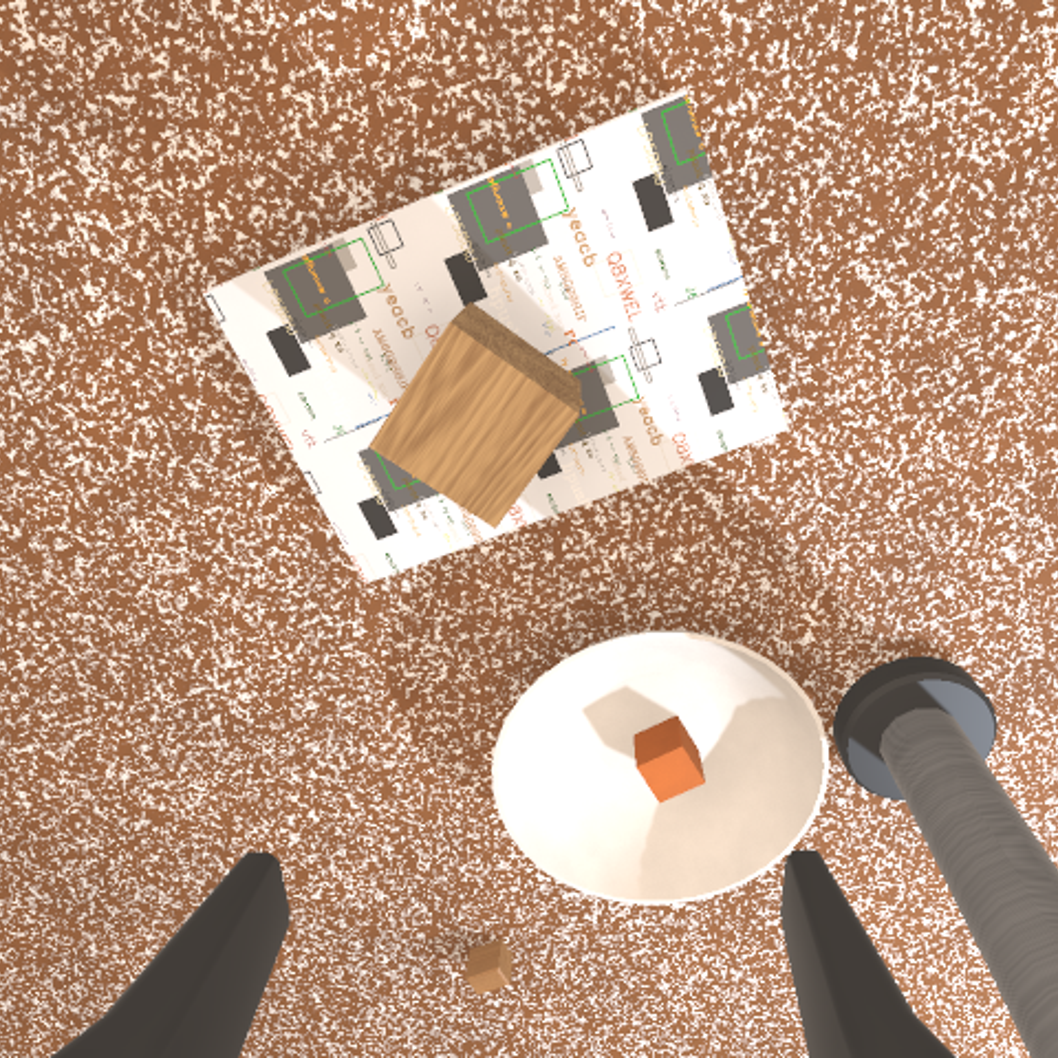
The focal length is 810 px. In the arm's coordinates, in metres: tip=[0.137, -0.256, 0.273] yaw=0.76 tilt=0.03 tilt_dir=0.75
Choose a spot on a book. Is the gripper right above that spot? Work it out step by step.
Book: at (554, 272)
Going straight down, the gripper lands at: (569, 417)
Offset right in the image ≈ -0.007 m
Offset up in the image ≈ 0.048 m
Image right, in the arm's axes = (cos(yaw), sin(yaw)) = (cos(0.76), sin(0.76)) = (0.725, 0.689)
Image up, in the arm's axes = (-sin(yaw), cos(yaw)) = (-0.689, 0.725)
Move = offset right · image right + offset up · image up = -0.007 · (0.725, 0.689) + 0.048 · (-0.689, 0.725) = (-0.038, 0.030) m
Goal = tip + move = (0.137, -0.256) + (-0.038, 0.030) = (0.099, -0.226) m
Length of the move = √((-0.038)² + 0.030²) = 0.048 m
Lined up (within 0.02 m)? 0.048 ≥ 0.02, so no
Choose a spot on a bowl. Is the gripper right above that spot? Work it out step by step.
Bowl: at (602, 799)
Going straight down, the gripper lands at: (569, 417)
Offset right in the image ≈ 0.012 m
Offset up in the image ≈ -0.258 m
Image right, in the arm's axes = (cos(yaw), sin(yaw)) = (cos(0.76), sin(0.76)) = (0.725, 0.689)
Image up, in the arm's axes = (-sin(yaw), cos(yaw)) = (-0.689, 0.725)
Move = offset right · image right + offset up · image up = 0.012 · (0.725, 0.689) + (-0.258) · (-0.689, 0.725) = (0.186, -0.179) m
Goal = tip + move = (0.137, -0.256) + (0.186, -0.179) = (0.323, -0.435) m
Length of the move = √(0.186² + (-0.179)²) = 0.258 m
Lined up (within 0.02 m)? 0.258 ≥ 0.02, so no
